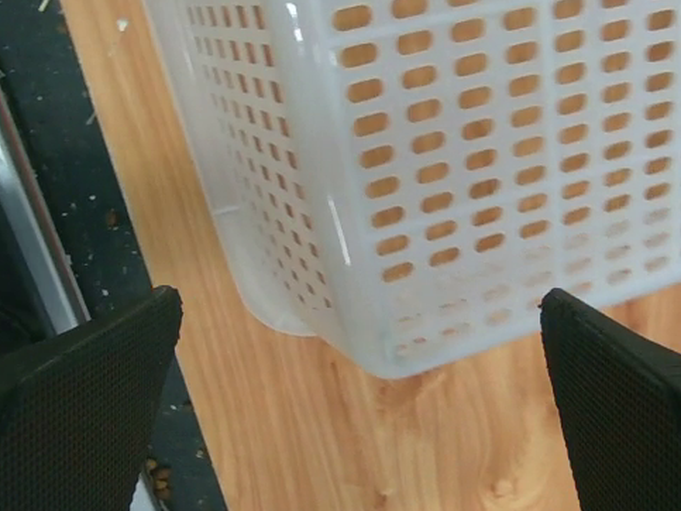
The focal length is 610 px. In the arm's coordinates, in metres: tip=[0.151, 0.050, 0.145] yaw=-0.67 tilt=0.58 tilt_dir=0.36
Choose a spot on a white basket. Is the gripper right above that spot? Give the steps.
White basket: pixel (509, 81)
Where the gripper would land: (273, 163)
Error right in the picture: about 0.055 m
Error up in the picture: about 0.047 m
Picture right, in the arm's axes = (cos(yaw), sin(yaw)) = (cos(-0.67), sin(-0.67)) = (0.784, -0.621)
Picture up, in the arm's axes = (-sin(yaw), cos(yaw)) = (0.621, 0.784)
Move = error right * picture right + error up * picture up = 0.055 * (0.784, -0.621) + 0.047 * (0.621, 0.784) = (0.072, 0.003) m
Target = tip + move = (0.151, 0.050) + (0.072, 0.003) = (0.223, 0.053) m
Length of the move = sqrt(0.072^2 + 0.003^2) = 0.072 m
Lined up (within 0.02 m)? 0.072 >= 0.02, so no
